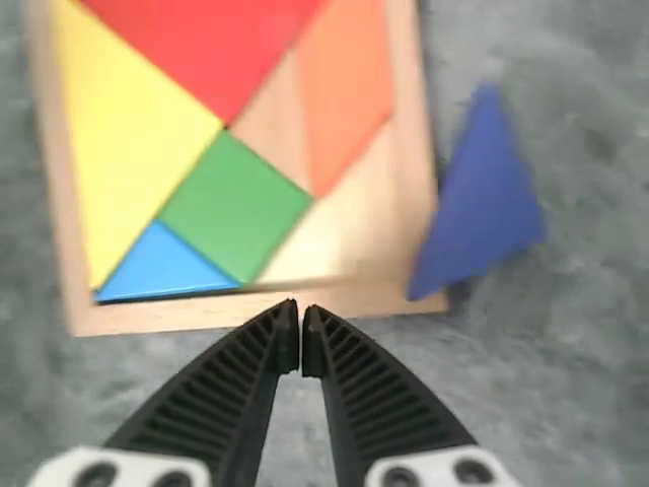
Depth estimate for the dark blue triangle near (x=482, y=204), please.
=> It's about 14.4 cm away.
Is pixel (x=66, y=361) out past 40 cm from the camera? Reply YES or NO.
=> NO
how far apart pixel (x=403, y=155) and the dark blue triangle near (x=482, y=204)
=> Looks like 2.9 cm.
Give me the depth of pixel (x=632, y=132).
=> Its depth is about 13.9 cm.
